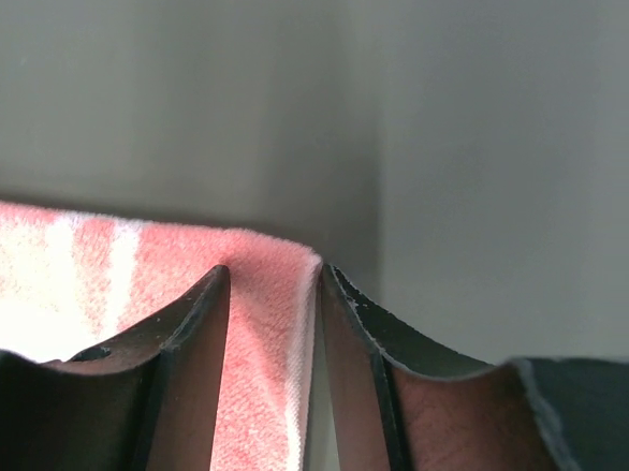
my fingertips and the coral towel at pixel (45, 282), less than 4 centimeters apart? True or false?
false
